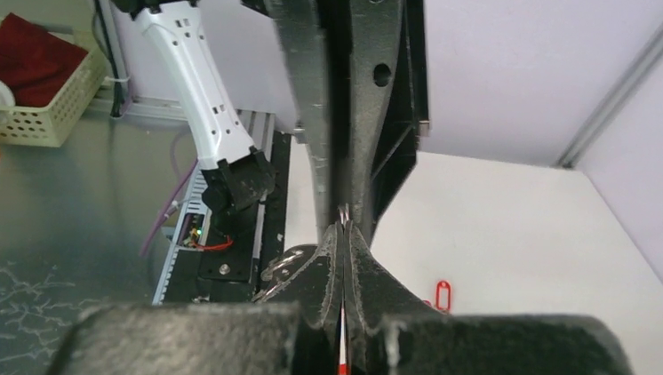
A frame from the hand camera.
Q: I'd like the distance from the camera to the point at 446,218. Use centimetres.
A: 70.5
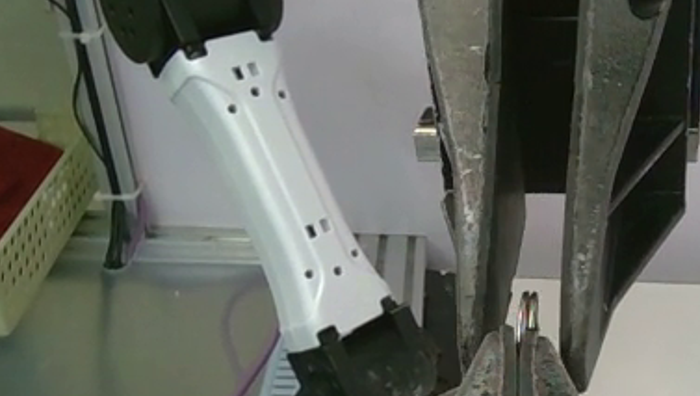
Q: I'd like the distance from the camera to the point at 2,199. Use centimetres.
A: 86.4
